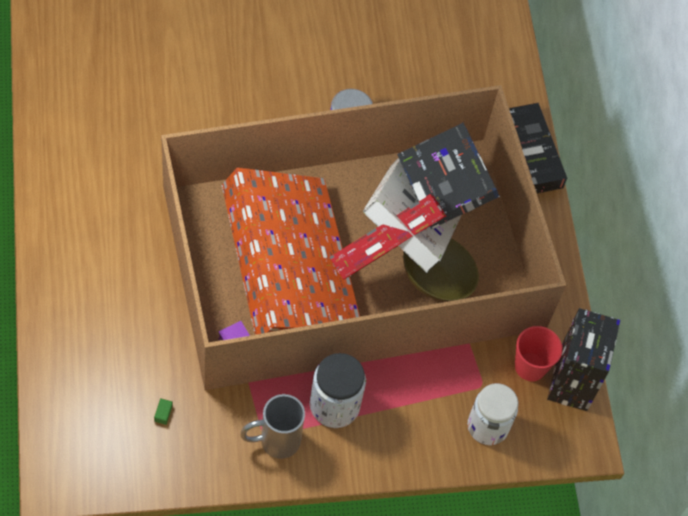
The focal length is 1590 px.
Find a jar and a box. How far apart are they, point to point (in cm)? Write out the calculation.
Jar: at (493, 414), depth ≈ 256.2 cm
Box: at (387, 236), depth ≈ 263.4 cm
Offset in the image plane ≈ 33.1 cm
Depth offset = 263.4 − 256.2 = 7.2 cm
Straight-line distance = √(offset in the image plane² + depth offset²) = √(33.1² + 7.2²) = 33.9 cm
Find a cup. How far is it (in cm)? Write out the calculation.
Position in the image: (537, 353)
Opposite edges: (516, 370), (553, 333)
Apparent size = √((553 − 516)² + (370 − 333)²) = 52 px
Physical size ≈ 8.8 cm
Distance from the camera = focal length × physical size / apparent size = 1590 × 8.8 / 52 = 269.1 cm
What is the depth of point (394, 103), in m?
2.753
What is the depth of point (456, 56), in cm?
302.0
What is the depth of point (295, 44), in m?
3.003
